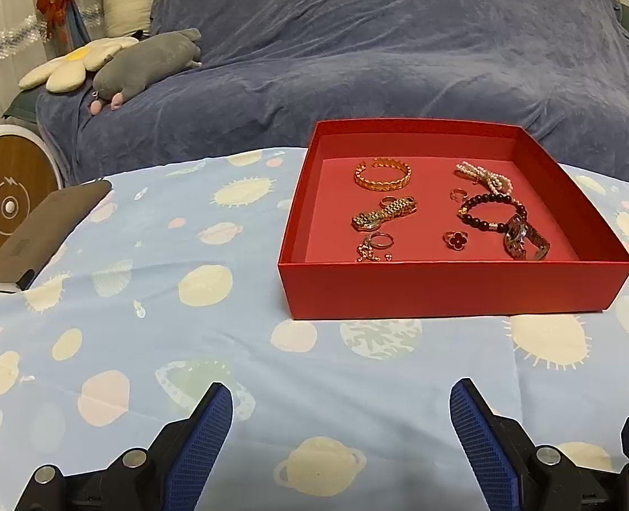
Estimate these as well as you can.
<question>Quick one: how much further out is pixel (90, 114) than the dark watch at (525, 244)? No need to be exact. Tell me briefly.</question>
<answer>by 67 cm</answer>
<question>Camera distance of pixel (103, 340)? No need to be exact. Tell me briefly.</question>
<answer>23 cm, roughly.</answer>
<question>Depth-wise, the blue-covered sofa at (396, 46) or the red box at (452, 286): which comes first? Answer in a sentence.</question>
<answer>The red box is closest.</answer>
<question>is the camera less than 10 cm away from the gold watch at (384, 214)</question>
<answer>Nope.</answer>
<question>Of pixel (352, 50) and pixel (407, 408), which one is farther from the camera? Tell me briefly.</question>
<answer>Farther: pixel (352, 50)</answer>
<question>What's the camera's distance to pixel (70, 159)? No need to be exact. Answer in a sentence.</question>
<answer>The depth is 93 cm.</answer>
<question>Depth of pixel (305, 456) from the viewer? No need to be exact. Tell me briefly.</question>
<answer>Roughly 15 cm.</answer>
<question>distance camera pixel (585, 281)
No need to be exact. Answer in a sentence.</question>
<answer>It's about 17 cm away.</answer>
